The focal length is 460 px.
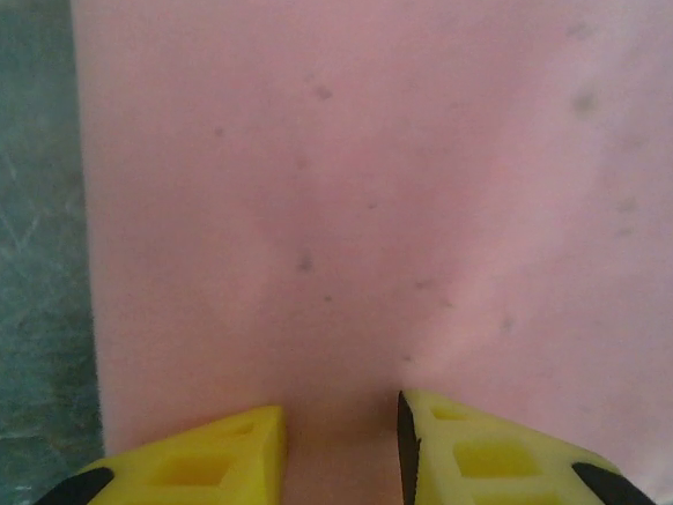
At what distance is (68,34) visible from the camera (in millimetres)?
82

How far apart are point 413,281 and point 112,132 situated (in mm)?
67

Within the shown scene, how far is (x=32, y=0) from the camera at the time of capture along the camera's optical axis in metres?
0.080

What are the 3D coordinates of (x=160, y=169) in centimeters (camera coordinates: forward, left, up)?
(8.9, 3.5, 1.6)

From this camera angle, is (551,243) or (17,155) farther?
(551,243)

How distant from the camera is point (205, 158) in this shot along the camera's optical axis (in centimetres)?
9.0

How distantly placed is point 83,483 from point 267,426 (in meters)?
0.028

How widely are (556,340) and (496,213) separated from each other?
0.036 metres

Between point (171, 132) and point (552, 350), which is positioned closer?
point (171, 132)

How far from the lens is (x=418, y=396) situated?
0.295 feet

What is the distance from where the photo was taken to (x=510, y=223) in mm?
101

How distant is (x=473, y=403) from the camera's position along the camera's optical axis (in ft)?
0.354

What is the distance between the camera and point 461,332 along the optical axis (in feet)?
0.338

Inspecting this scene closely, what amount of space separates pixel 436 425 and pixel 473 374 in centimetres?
3.4

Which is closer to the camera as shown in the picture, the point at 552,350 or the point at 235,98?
the point at 235,98

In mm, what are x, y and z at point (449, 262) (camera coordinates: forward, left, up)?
(100, -25, -2)

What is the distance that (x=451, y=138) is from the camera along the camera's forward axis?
9.4 centimetres

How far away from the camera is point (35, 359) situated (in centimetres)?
8.6

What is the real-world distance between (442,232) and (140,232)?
6.2 centimetres

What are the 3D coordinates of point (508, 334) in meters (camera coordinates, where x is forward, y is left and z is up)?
(0.106, -0.040, -0.019)

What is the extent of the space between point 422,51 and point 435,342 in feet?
0.202
